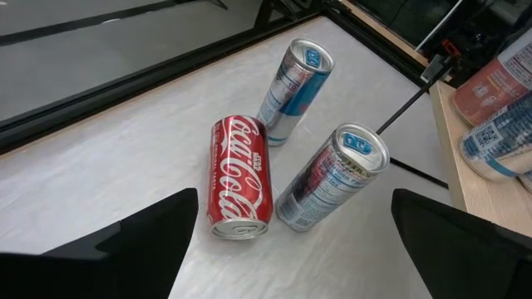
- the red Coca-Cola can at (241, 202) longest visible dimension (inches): 5
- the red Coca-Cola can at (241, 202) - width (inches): 2
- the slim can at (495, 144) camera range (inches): 8
